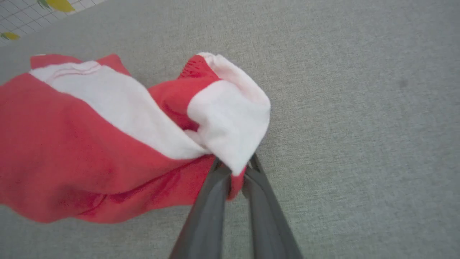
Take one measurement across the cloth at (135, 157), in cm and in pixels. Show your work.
True span ≈ 8.7 cm
Edges: (134, 78), (136, 216)
Span in pixels = sqrt((136 - 134)^2 + (216 - 78)^2) = 138 px
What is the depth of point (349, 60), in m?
0.15
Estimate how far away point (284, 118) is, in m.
0.14
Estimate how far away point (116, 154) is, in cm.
9.5
